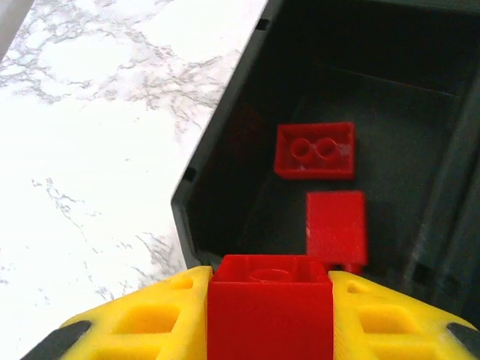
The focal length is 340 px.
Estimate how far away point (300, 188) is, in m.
0.23
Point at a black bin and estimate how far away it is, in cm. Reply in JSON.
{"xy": [226, 149], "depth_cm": 18.3}
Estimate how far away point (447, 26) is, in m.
0.16
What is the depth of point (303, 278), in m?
0.09
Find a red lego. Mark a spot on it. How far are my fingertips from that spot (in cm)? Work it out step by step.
Where the fingertips would meet: at (270, 288), depth ≈ 9.3 cm
Red lego: at (268, 289), depth ≈ 6.7 cm
Ahead = object depth - fingertip depth = 6.7 - 9.3 = -2.6 cm
Right of the fingertips ≈ 0.0 cm
Down from the fingertips ≈ -1.0 cm
Distance = √(ahead² + right² + down²) = √((-2.6)² + 0.0² + (-1.0)²) = 2.8 cm
